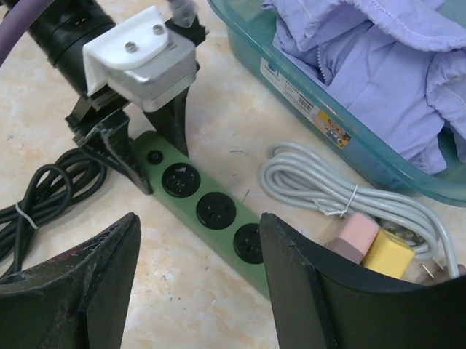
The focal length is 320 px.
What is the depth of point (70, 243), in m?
0.311
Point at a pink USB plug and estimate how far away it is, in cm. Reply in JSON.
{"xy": [352, 241], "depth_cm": 27.2}
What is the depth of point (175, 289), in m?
0.296
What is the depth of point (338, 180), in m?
0.296
